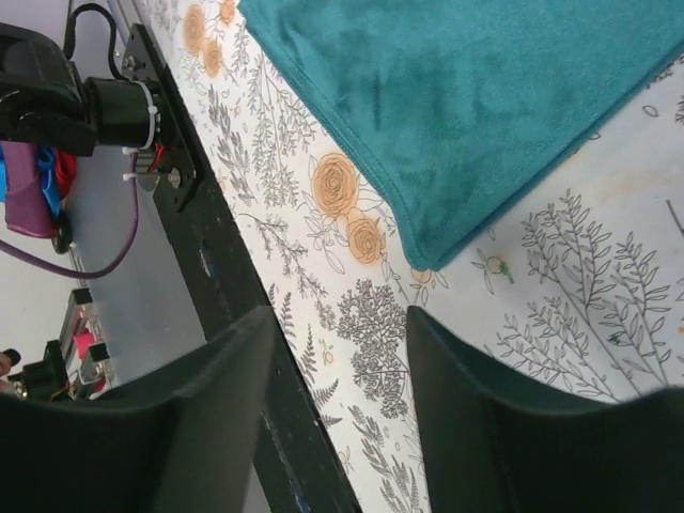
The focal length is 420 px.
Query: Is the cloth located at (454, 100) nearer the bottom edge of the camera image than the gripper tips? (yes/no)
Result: No.
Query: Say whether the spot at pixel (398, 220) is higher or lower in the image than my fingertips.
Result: Higher.
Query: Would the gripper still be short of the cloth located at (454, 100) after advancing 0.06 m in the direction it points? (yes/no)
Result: Yes.
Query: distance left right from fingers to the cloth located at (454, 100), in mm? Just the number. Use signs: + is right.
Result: +53
